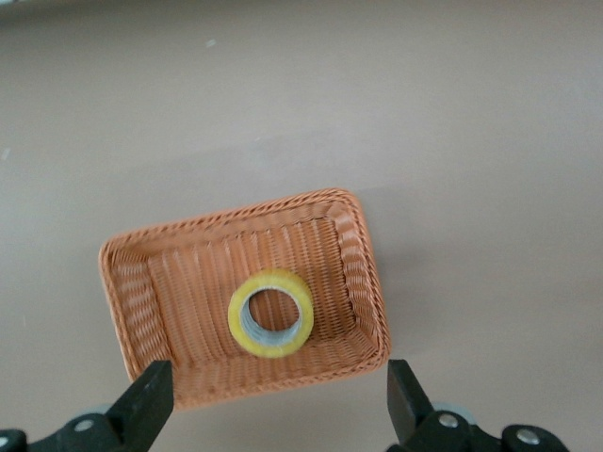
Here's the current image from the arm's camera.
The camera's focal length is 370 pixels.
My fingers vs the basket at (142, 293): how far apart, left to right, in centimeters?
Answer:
About 22 cm left, I think.
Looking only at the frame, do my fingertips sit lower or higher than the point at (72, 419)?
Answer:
The fingertips are higher in the frame.
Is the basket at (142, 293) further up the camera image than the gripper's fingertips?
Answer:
Yes.
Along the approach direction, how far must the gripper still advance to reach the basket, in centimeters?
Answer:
Approx. 34 cm.
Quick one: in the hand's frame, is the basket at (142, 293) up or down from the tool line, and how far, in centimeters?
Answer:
Move the gripper 6 cm down.
